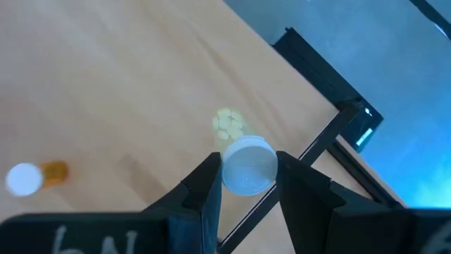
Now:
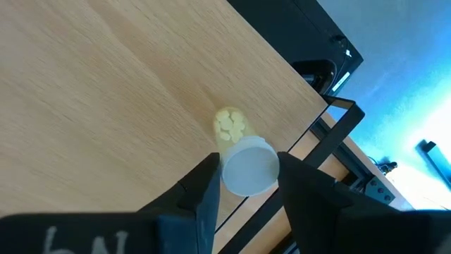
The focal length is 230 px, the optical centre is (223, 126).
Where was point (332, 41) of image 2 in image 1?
[352, 101]
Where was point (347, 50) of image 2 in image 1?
[367, 109]
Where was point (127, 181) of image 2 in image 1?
[212, 150]
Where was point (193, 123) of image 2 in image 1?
[255, 116]
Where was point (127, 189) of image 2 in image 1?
hidden
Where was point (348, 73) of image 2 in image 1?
[370, 129]
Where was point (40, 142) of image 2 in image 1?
[168, 120]
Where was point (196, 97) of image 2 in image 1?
[257, 100]
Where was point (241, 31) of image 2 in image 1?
[284, 66]
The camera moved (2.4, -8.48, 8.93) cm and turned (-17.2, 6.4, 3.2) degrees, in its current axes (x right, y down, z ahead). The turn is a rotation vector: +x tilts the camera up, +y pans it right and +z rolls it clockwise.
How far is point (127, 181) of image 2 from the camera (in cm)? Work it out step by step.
In image 1: (212, 150)
Lens distortion: small
Corrected for the turn = (212, 150) rotated by (17.2, -6.4, -3.2) degrees = (185, 81)
Parallax in y = 81 − 181 = -100 px
Pixels from centre = 81 − 126 = -45 px
Depth = (focal length × move down − pixels from centre × move ahead) / parallax = (230 × (-8.48) − (-45) × 8.93) / (-100) = (-1950.4 − (-401.85)) / (-100) = -1548.55 / (-100) = 15.5 cm
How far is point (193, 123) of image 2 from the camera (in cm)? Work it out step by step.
In image 1: (255, 116)
Lens distortion: small
Corrected for the turn = (255, 116) rotated by (17.2, -6.4, -3.2) degrees = (227, 43)
Parallax in y = 43 − 123 = -80 px
Pixels from centre = 43 − 126 = -83 px
Depth = (focal length × move down − pixels from centre × move ahead) / parallax = (230 × (-8.48) − (-83) × 8.93) / (-80) = (-1950.4 − (-741.19)) / (-80) = -1209.21 / (-80) = 15.1 cm
